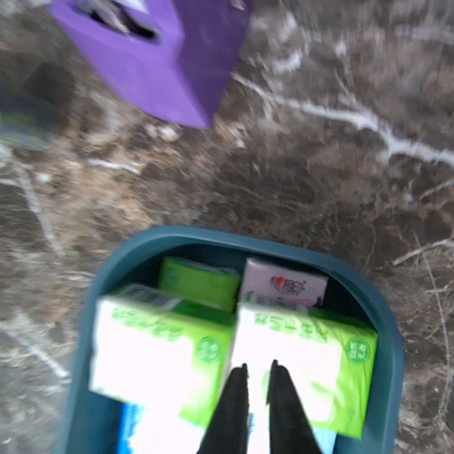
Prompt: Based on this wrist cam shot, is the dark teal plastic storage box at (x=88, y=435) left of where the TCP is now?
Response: yes

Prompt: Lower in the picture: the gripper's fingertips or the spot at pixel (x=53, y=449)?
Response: The spot at pixel (x=53, y=449) is lower in the picture.

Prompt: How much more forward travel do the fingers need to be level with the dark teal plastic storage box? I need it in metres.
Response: It's 0.021 metres.

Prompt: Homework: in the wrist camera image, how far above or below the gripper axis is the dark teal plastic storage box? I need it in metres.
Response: A correction of 0.080 metres down.

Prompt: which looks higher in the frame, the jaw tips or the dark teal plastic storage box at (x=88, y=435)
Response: The jaw tips are higher in the frame.

